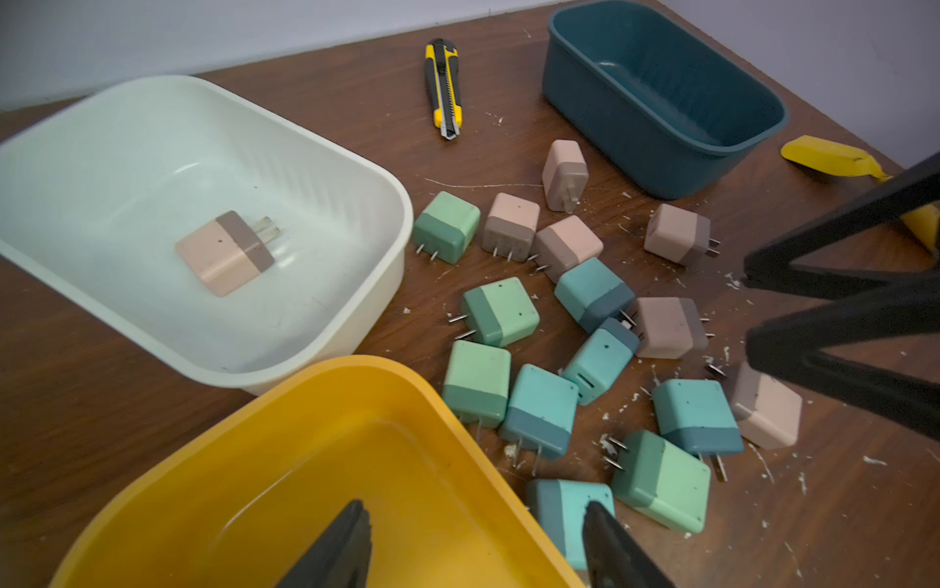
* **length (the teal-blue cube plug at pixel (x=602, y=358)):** 51 millimetres
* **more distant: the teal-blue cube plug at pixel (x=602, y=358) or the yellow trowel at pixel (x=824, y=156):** the yellow trowel
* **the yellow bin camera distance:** 210 millimetres
